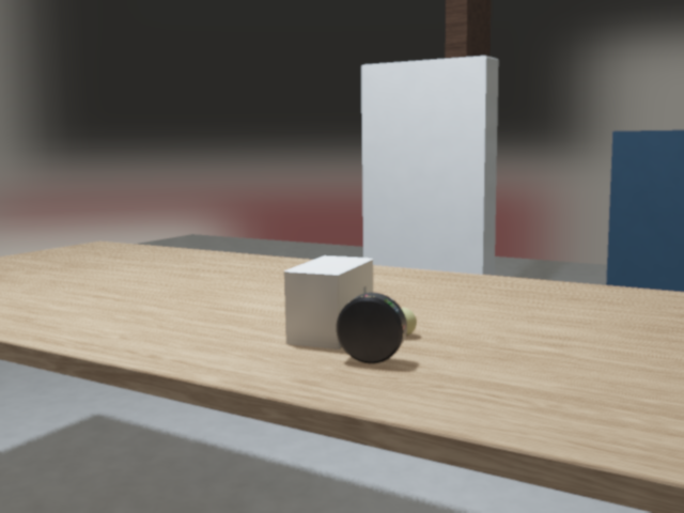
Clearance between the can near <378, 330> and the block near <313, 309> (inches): 1.0
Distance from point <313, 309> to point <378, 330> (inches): 4.7
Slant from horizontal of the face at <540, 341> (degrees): 0
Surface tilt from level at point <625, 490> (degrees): 90
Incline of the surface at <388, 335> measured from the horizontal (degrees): 90
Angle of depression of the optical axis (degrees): 9
